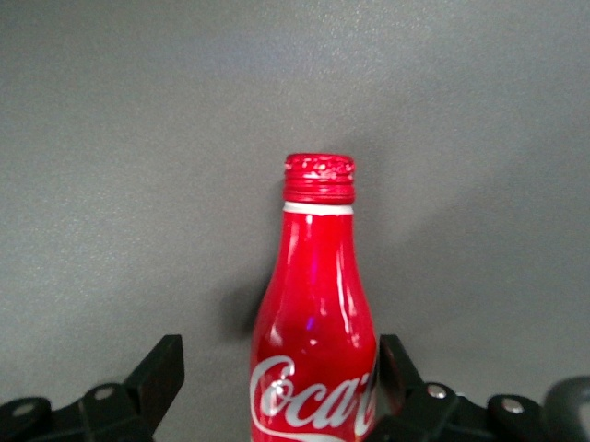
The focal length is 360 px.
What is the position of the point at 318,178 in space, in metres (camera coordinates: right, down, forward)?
(0.007, -0.016, 0.130)

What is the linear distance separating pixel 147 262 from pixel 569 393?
0.686 ft

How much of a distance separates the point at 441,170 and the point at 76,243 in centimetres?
17.1

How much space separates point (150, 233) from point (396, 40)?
14.1 cm

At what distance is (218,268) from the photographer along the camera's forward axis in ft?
0.540

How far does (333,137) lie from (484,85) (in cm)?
7.3

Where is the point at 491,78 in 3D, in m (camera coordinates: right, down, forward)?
(0.087, -0.065, 0.160)

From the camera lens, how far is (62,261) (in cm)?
16.2

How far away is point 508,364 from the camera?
17.4 centimetres

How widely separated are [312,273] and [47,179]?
0.418 ft

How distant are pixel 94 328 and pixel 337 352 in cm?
11.8

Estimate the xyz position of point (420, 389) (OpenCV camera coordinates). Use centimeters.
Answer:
(3.4, 4.7, 9.9)

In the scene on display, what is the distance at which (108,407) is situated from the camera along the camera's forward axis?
9.2 cm

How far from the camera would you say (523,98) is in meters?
0.161

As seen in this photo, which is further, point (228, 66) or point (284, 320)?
point (228, 66)

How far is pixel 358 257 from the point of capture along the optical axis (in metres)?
0.166

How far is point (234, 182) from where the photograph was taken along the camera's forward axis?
0.161 m

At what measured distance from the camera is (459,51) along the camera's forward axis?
0.519ft

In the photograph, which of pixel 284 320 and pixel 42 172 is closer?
pixel 284 320

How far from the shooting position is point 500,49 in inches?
6.25
